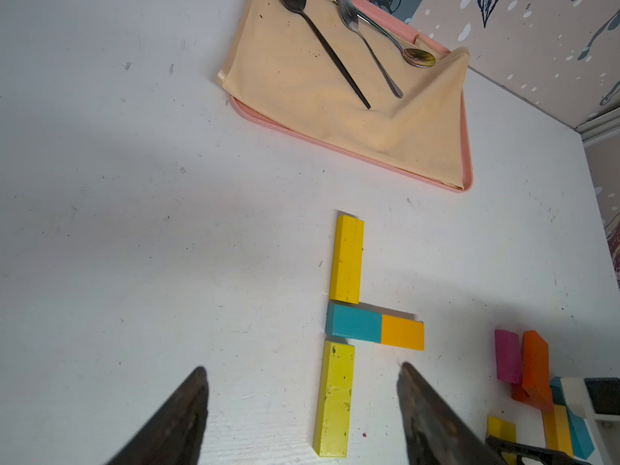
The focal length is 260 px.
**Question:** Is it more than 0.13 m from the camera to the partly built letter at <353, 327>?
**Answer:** Yes

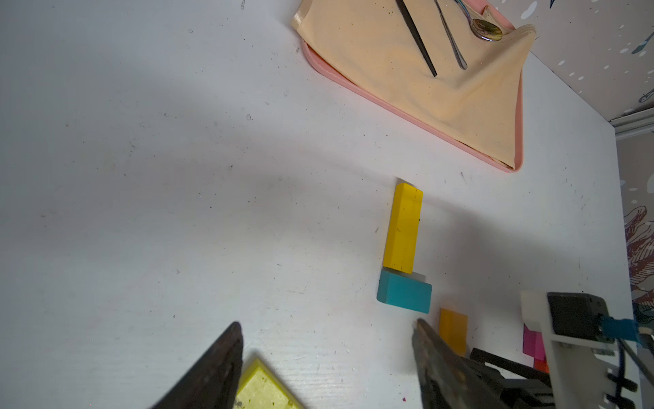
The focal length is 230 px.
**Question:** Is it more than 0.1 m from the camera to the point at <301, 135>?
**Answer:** Yes

